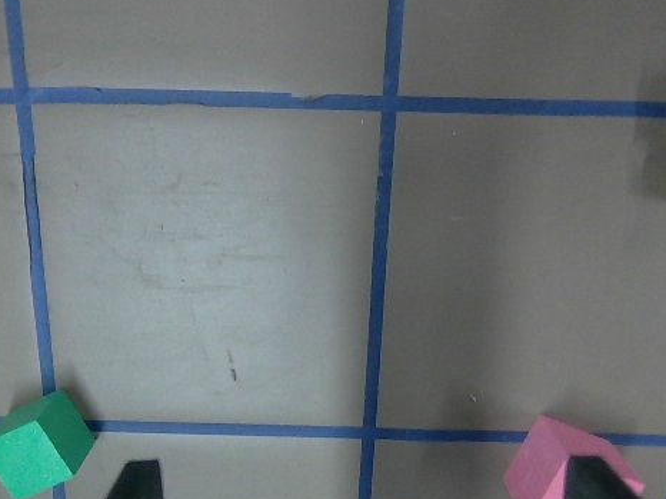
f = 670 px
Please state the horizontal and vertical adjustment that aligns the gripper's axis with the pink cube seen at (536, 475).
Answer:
right: 5.4 inches; down: 5.5 inches
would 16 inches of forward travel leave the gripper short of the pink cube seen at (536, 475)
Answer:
no
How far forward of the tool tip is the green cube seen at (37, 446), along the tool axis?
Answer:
~10.6 inches
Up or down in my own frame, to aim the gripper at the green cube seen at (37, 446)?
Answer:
down
